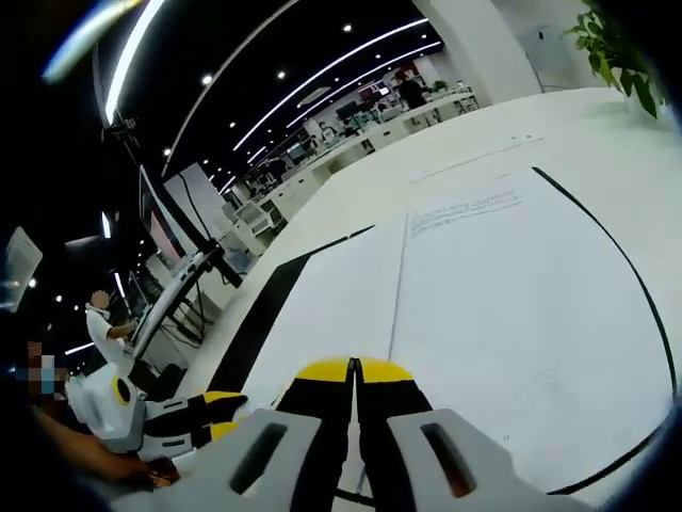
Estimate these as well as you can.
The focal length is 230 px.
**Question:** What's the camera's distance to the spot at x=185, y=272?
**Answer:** approximately 14.0 inches

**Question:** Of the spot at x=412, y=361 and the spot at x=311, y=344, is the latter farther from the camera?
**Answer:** yes

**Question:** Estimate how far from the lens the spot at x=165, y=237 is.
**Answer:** approximately 15.9 inches

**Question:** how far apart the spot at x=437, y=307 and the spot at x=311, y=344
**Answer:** approximately 4.8 inches

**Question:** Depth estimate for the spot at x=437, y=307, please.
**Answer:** approximately 5.9 inches

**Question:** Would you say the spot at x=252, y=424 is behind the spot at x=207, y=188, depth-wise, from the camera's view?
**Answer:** no

